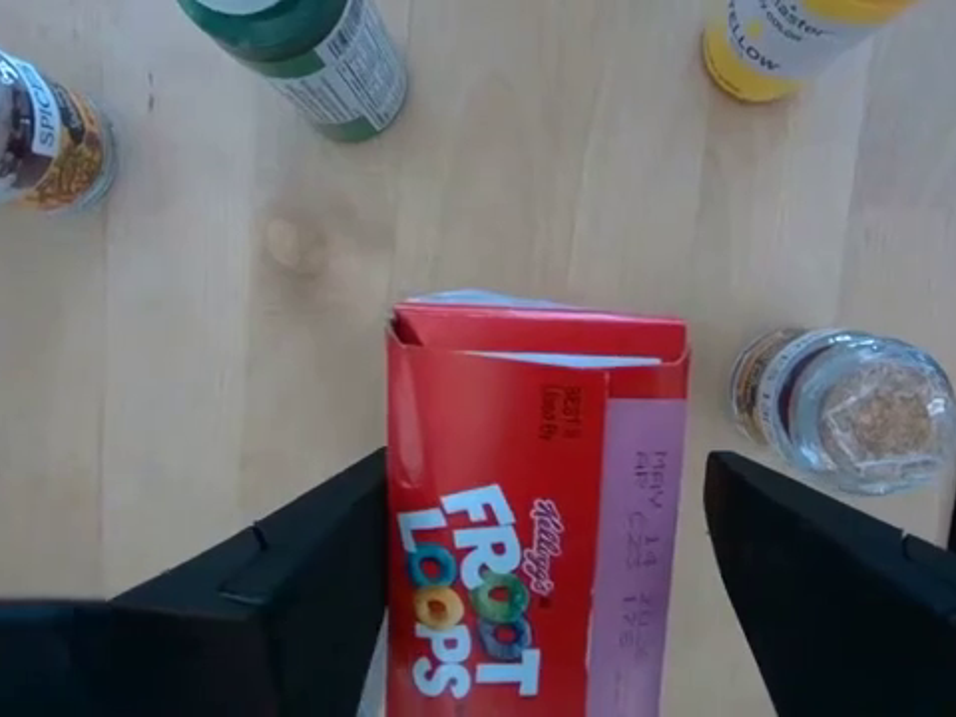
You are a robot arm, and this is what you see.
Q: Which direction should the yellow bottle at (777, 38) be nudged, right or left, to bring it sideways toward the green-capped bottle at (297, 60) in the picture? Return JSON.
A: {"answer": "left"}
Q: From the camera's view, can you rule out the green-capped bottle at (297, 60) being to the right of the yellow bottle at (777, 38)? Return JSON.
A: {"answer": "yes"}
